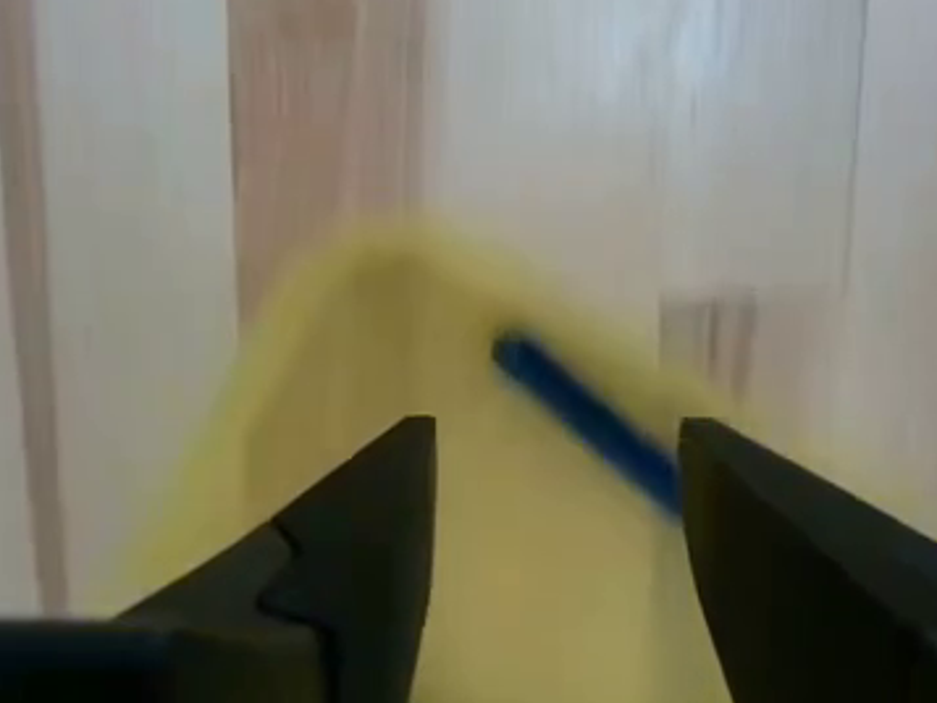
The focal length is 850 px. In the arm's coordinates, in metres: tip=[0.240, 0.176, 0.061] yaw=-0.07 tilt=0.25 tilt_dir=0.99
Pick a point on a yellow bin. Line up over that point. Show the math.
Yellow bin: pixel (518, 539)
Where the gripper would land: (486, 344)
Error right in the image ≈ 0.007 m
Error up in the image ≈ -0.045 m
Image right, in the arm's axes = (cos(yaw), sin(yaw)) = (cos(-0.07), sin(-0.07)) = (0.998, -0.070)
Image up, in the arm's axes = (-sin(yaw), cos(yaw)) = (0.070, 0.998)
Move = error right × image right + error up × image up = 0.007 × (0.998, -0.070) + (-0.045) × (0.070, 0.998) = (0.004, -0.045) m
Target = tip + move = (0.240, 0.176) + (0.004, -0.045) = (0.244, 0.131) m
Length of the move = √(0.004² + (-0.045)²) = 0.045 m
Lined up to begin with (within 0.02 m)? 0.045 ≥ 0.02, so no
